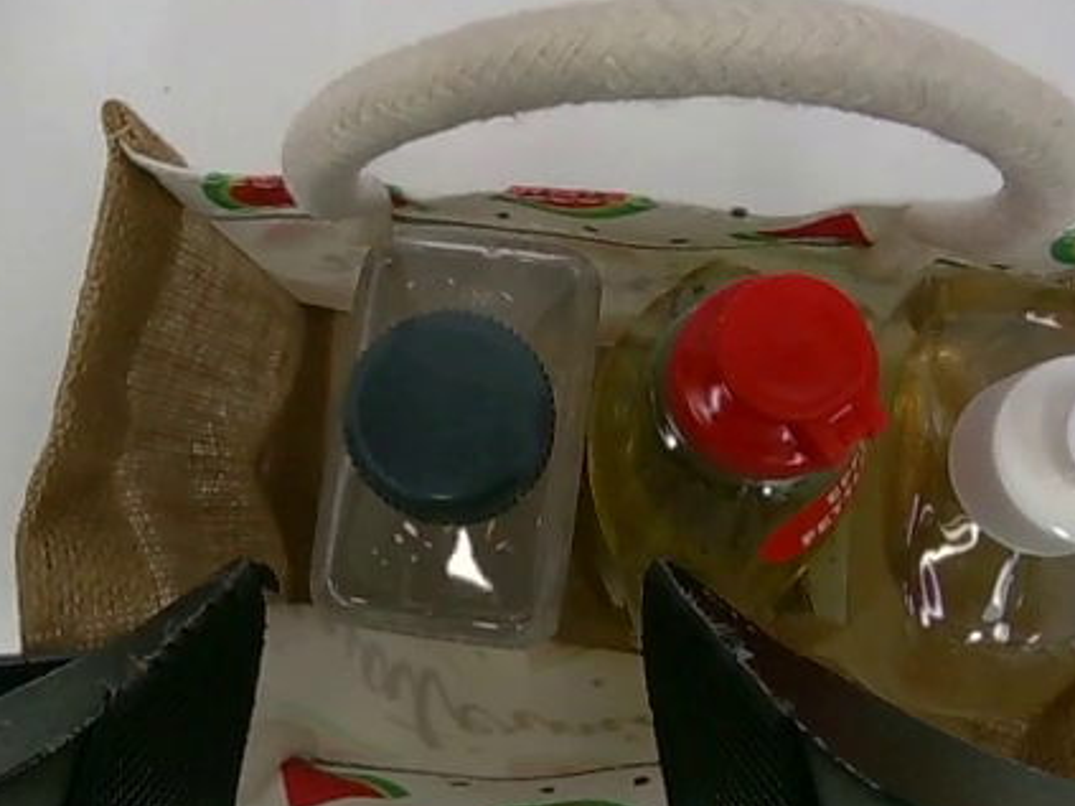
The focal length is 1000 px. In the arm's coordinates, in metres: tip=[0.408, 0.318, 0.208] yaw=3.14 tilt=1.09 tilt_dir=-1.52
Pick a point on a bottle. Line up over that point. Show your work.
Bottle: at (458, 430)
Spot straight below the gripper: (464, 589)
Gap right in the image: about 0.001 m
Gap up in the image: about 0.024 m
Image right, in the arm's axes = (cos(yaw), sin(yaw)) = (cos(3.14), sin(3.14)) = (-1.000, 0.002)
Image up, in the arm's axes = (-sin(yaw), cos(yaw)) = (-0.002, -1.000)
Move = gap right * image right + gap up * image up = 0.001 * (-1.000, 0.002) + 0.024 * (-0.002, -1.000) = (-0.001, -0.024) m
New position = tip + move = (0.408, 0.318) + (-0.001, -0.024) = (0.407, 0.294) m
Distance to move = sqrt((-0.001)^2 + (-0.024)^2) = 0.024 m
Lined up before moving (within 0.02 m)? 0.024 >= 0.02, so no
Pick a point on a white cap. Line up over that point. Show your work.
White cap: at (1073, 456)
Spot straight below the gripper: (464, 589)
Gap right in the image: about 0.093 m
Gap up in the image: about 0.017 m
Image right, in the arm's axes = (cos(yaw), sin(yaw)) = (cos(3.14), sin(3.14)) = (-1.000, 0.002)
Image up, in the arm's axes = (-sin(yaw), cos(yaw)) = (-0.002, -1.000)
Move = gap right * image right + gap up * image up = 0.093 * (-1.000, 0.002) + 0.017 * (-0.002, -1.000) = (-0.093, -0.017) m
New position = tip + move = (0.408, 0.318) + (-0.093, -0.017) = (0.315, 0.301) m
Distance to move = sqrt((-0.093)^2 + (-0.017)^2) = 0.095 m
Lined up before moving (within 0.02 m)? 0.095 >= 0.02, so no
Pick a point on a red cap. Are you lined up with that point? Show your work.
Red cap: at (773, 357)
Spot straight below the gripper: (464, 589)
Gap right in the image: about 0.046 m
Gap up in the image: about 0.028 m
Image right, in the arm's axes = (cos(yaw), sin(yaw)) = (cos(3.14), sin(3.14)) = (-1.000, 0.002)
Image up, in the arm's axes = (-sin(yaw), cos(yaw)) = (-0.002, -1.000)
Move = gap right * image right + gap up * image up = 0.046 * (-1.000, 0.002) + 0.028 * (-0.002, -1.000) = (-0.046, -0.028) m
New position = tip + move = (0.408, 0.318) + (-0.046, -0.028) = (0.362, 0.290) m
Distance to move = sqrt((-0.046)^2 + (-0.028)^2) = 0.054 m
Lined up (within 0.02 m)? 0.054 >= 0.02, so no
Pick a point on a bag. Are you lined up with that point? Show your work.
Bag: at (176, 471)
Spot straight below the gripper: (464, 589)
Gap right in the image: about -0.079 m
Gap up in the image: about 0.035 m
Image right, in the arm's axes = (cos(yaw), sin(yaw)) = (cos(3.14), sin(3.14)) = (-1.000, 0.002)
Image up, in the arm's axes = (-sin(yaw), cos(yaw)) = (-0.002, -1.000)
Move = gap right * image right + gap up * image up = -0.079 * (-1.000, 0.002) + 0.035 * (-0.002, -1.000) = (0.079, -0.035) m
New position = tip + move = (0.408, 0.318) + (0.079, -0.035) = (0.487, 0.283) m
Distance to move = sqrt(0.079^2 + (-0.035)^2) = 0.086 m
Lined up (within 0.02 m)? 0.086 >= 0.02, so no
